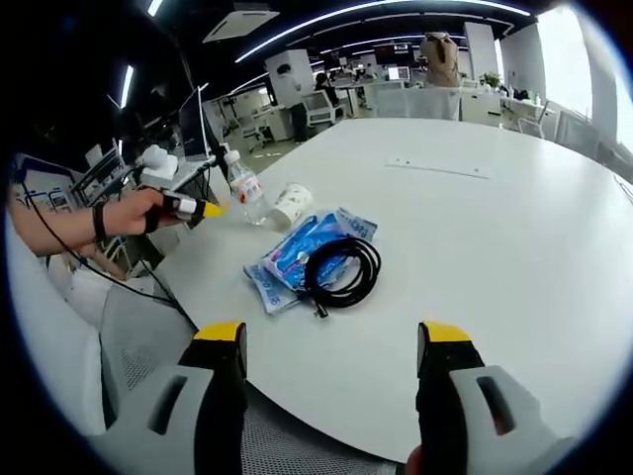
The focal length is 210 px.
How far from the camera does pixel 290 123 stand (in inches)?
150.46

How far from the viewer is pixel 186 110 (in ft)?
1.808

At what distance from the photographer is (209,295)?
338 mm

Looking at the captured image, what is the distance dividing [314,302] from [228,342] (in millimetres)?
208

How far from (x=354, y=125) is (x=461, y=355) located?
1.107 metres

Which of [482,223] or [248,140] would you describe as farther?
[248,140]

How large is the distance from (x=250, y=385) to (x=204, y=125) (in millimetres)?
698

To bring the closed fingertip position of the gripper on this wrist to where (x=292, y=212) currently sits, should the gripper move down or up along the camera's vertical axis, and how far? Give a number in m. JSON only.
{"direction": "up", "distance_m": 0.094}

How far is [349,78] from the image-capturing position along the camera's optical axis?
2.943 metres

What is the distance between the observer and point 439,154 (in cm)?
53.5

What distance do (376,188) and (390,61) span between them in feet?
11.147

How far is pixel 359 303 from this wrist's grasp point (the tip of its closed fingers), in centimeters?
14.8

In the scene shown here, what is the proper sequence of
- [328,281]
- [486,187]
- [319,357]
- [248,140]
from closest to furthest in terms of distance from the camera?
[319,357] → [328,281] → [486,187] → [248,140]

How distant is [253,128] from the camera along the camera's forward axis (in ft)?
13.961

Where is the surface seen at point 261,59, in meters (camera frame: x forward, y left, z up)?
(4.009, 1.730, 4.634)

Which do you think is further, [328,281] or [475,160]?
[475,160]

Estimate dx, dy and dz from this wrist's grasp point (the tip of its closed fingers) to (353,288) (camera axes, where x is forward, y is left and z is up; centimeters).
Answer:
(13.9, -2.5, -1.9)

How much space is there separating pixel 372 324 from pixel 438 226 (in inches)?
8.24

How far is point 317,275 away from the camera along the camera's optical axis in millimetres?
297

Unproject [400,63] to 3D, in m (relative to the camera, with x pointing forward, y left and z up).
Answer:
(2.370, -1.184, 2.677)

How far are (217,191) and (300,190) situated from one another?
1.661 meters

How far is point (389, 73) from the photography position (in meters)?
2.600

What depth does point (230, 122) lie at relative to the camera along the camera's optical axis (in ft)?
15.009

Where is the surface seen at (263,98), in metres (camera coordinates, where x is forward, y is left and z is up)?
(4.439, 1.609, 3.447)

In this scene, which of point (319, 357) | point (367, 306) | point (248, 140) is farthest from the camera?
point (248, 140)

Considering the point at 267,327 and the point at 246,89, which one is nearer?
the point at 267,327

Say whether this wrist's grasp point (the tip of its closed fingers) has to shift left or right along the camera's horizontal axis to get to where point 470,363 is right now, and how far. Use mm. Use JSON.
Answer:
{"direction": "right", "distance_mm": 45}
